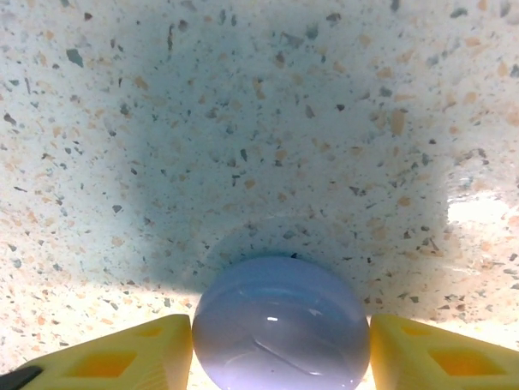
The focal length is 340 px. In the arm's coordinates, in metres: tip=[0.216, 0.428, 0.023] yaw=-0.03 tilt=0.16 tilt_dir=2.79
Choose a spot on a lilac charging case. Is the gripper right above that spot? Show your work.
Lilac charging case: pixel (282, 333)
Where the gripper would land: (280, 331)
Error right in the picture ≈ 0.002 m
Error up in the picture ≈ 0.007 m
Picture right, in the arm's axes = (cos(yaw), sin(yaw)) = (cos(-0.03), sin(-0.03)) = (1.000, -0.030)
Picture up, in the arm's axes = (-sin(yaw), cos(yaw)) = (0.030, 1.000)
Move = error right × picture right + error up × picture up = 0.002 × (1.000, -0.030) + 0.007 × (0.030, 1.000) = (0.002, 0.007) m
New position = tip + move = (0.216, 0.428) + (0.002, 0.007) = (0.218, 0.435) m
Length of the move = √(0.002² + 0.007²) = 0.007 m
Lined up (within 0.02 m)? 0.007 < 0.02, so yes
